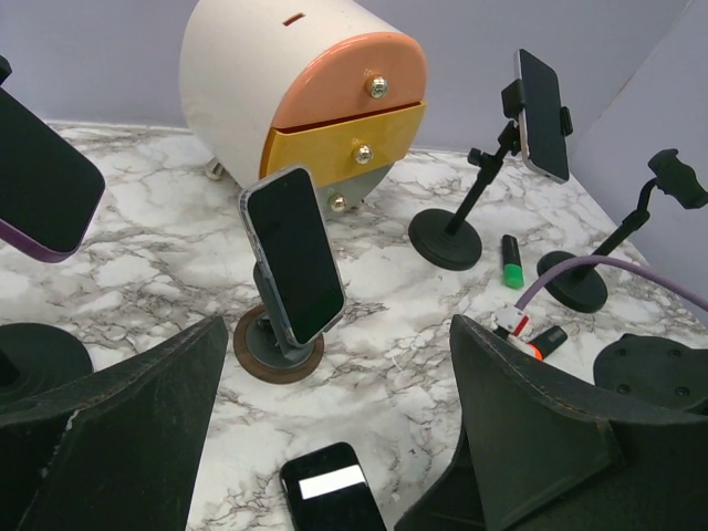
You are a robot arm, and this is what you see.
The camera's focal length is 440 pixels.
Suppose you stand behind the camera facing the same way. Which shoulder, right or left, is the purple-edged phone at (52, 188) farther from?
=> Right.
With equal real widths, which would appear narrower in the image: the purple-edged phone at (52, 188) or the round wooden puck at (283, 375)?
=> The round wooden puck.
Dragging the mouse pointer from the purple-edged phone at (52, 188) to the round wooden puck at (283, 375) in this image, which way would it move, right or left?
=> Right.
